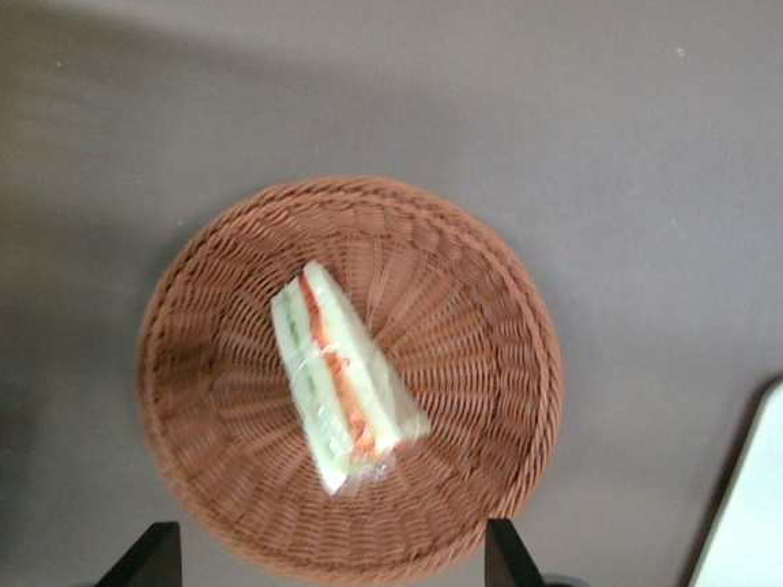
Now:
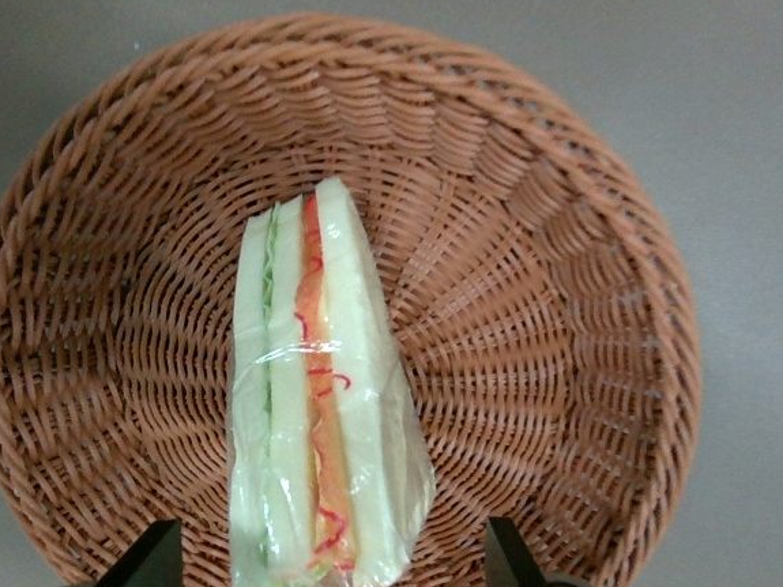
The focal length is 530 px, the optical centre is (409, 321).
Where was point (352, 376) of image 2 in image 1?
[350, 357]
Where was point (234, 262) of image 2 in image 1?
[270, 325]
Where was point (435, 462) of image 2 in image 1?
[425, 408]
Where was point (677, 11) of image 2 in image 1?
[473, 107]
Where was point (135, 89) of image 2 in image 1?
[198, 249]
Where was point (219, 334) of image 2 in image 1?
[273, 371]
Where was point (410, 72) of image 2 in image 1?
[333, 198]
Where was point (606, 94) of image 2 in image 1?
[451, 163]
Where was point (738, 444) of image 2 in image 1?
[612, 340]
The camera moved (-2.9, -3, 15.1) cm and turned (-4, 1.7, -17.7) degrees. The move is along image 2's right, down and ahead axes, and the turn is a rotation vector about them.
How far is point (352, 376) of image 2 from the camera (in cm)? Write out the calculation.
In image 1: (350, 357)
Lens distortion: small
Without the rotation = (350, 357) rotated by (4, -1.7, 17.7) degrees = (332, 298)
Shift in y = 298 - 376 = -78 px
Pixels from centre = 298 - 321 = -23 px
Depth = (focal length * move down - pixels from centre * move ahead) / shift = (530 * (-3) - (-23) * 15.1) / (-78) = (-1590 - (-347.3)) / (-78) = -1242.7 / (-78) = 15.9 cm
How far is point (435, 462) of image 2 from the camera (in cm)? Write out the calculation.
In image 1: (425, 408)
Lens distortion: small
Without the rotation = (425, 408) rotated by (4, -1.7, 17.7) degrees = (388, 369)
Shift in y = 369 - 462 = -93 px
Pixels from centre = 369 - 321 = 48 px
Depth = (focal length * move down - pixels from centre * move ahead) / shift = (530 * (-3) - 48 * 15.1) / (-93) = (-1590 - 724.8) / (-93) = -2314.8 / (-93) = 24.9 cm
